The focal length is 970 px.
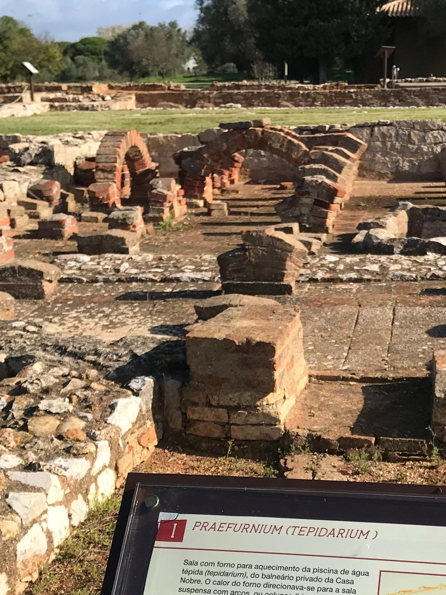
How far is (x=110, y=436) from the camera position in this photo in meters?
6.19

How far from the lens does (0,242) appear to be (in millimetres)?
11934

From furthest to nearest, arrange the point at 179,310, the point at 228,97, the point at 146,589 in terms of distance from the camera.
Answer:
the point at 228,97 > the point at 179,310 > the point at 146,589

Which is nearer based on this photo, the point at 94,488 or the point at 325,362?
the point at 94,488

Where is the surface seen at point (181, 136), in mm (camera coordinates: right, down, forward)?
(-831, -3316, 20947)

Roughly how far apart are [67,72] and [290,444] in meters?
44.7

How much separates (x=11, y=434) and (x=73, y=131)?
1662cm

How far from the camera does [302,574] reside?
1.94 metres

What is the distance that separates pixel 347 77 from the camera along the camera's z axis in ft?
140

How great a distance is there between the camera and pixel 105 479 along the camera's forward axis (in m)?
6.07

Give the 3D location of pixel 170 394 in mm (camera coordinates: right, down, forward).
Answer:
(-380, 709, 7053)

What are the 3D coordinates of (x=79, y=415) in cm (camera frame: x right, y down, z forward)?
(-95, 78, 643)

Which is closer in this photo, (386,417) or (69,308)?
(386,417)

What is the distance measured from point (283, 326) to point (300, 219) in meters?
8.21

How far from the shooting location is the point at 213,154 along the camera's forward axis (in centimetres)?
1764

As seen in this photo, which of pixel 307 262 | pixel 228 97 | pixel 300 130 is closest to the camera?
pixel 307 262

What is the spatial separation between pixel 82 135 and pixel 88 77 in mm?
29514

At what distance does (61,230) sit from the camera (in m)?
14.4

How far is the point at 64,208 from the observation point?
1660cm

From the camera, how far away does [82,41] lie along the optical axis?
6218cm

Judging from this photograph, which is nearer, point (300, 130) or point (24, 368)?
point (24, 368)

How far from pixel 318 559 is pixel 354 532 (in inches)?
3.7

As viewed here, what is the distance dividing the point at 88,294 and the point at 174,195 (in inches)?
242
